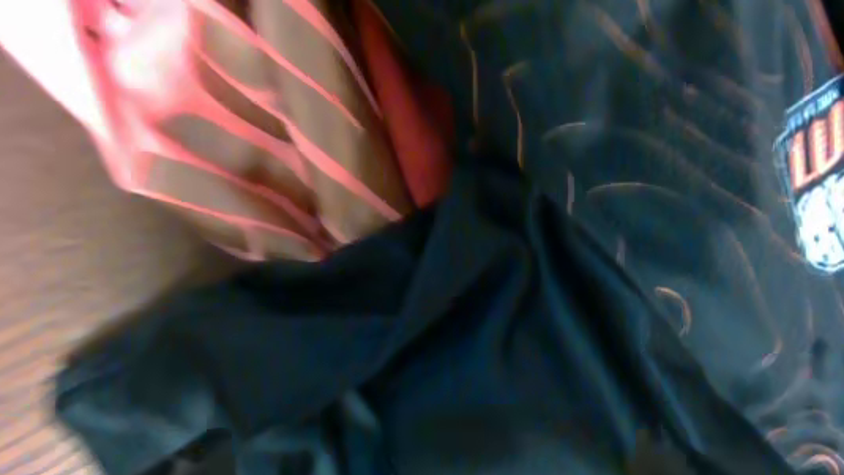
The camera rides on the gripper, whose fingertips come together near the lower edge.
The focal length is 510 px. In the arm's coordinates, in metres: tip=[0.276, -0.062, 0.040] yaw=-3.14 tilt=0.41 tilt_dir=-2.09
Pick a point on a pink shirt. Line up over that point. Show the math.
Pink shirt: at (229, 142)
Where the gripper would land: (392, 392)
Gap right in the image ≈ -0.041 m
Gap up in the image ≈ 0.066 m
Image right, in the arm's axes = (cos(yaw), sin(yaw)) = (cos(-3.14), sin(-3.14)) = (-1.000, -0.002)
Image up, in the arm's axes = (-sin(yaw), cos(yaw)) = (0.002, -1.000)
Move = gap right × image right + gap up × image up = -0.041 × (-1.000, -0.002) + 0.066 × (0.002, -1.000) = (0.041, -0.066) m
Target = tip + move = (0.276, -0.062) + (0.041, -0.066) = (0.317, -0.128) m
Length of the move = √(0.041² + (-0.066)²) = 0.078 m
Already lined up (within 0.02 m)? 0.078 ≥ 0.02, so no
